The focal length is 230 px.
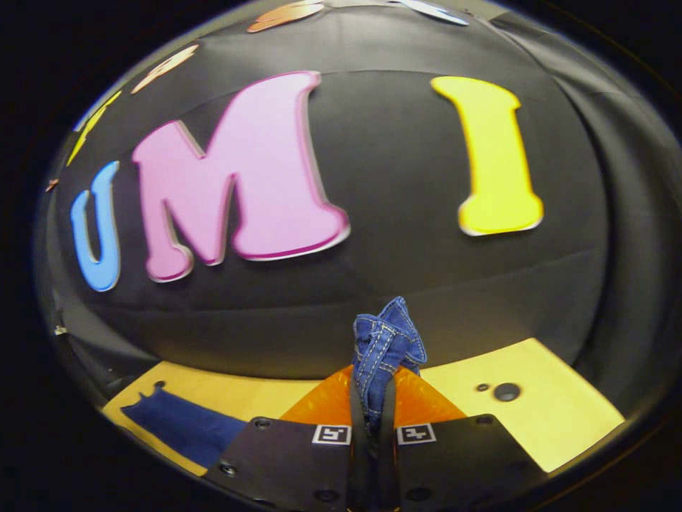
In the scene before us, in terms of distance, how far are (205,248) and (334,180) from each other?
7.67 inches

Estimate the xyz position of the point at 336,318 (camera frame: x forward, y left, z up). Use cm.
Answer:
(30.4, 0.8, -9.7)

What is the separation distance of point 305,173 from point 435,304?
25.6 cm

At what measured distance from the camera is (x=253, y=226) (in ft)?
0.842

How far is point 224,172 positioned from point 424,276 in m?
0.291

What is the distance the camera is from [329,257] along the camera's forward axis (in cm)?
27.1

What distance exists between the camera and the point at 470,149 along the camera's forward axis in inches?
8.31

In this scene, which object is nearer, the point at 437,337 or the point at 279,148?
the point at 279,148

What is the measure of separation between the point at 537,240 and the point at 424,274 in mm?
201

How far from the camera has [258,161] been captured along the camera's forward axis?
0.226 m

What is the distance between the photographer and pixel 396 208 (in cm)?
24.9

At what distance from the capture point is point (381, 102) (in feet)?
0.641

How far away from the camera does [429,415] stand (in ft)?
0.196

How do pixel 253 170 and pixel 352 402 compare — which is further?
pixel 253 170

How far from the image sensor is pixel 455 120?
19.8cm

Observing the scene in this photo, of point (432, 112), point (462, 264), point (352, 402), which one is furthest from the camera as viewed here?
point (462, 264)

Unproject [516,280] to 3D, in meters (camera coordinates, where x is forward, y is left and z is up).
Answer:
(0.275, -0.271, -0.042)

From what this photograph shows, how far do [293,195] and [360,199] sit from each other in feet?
0.247

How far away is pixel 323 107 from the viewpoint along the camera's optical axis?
20.0 centimetres

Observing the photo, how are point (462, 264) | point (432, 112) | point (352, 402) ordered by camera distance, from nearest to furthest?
point (352, 402), point (432, 112), point (462, 264)

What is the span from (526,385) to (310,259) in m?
0.448

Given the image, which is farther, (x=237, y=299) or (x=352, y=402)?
(x=237, y=299)

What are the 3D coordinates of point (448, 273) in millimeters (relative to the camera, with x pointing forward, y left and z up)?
(275, -142, -26)
